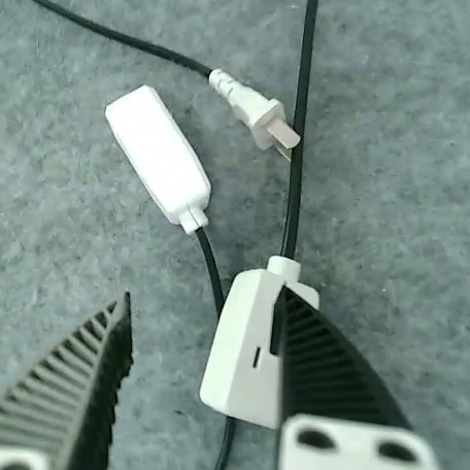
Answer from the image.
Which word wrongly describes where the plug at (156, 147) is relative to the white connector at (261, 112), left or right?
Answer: Right
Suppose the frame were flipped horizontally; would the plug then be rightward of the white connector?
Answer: Yes
